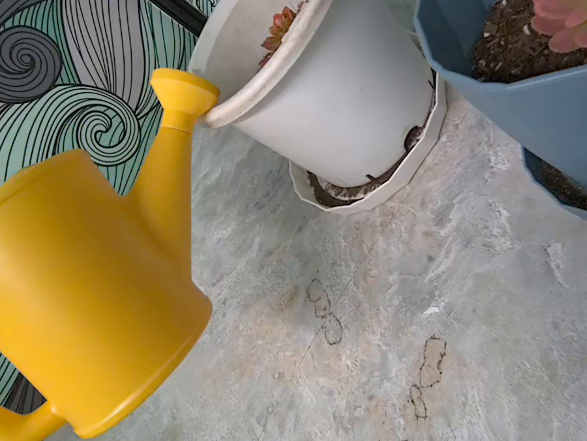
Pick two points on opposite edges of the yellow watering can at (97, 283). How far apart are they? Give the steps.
Physical size ≈ 12.6 cm
Edge pixels: (17, 174), (166, 377)
Size in pixels = √((166 - 17)² + (377 - 174)²) = 252 px
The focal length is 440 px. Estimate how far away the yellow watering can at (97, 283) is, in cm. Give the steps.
Distance from the camera = focal length × physical size / size in pixels = 440 × 12.6 / 252 = 22.0 cm
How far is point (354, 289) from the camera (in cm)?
32.4
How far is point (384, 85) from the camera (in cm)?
29.5
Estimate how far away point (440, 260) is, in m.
0.28
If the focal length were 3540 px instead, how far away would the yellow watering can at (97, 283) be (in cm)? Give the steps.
Distance from the camera = focal length × physical size / size in pixels = 3540 × 12.6 / 252 = 177.0 cm
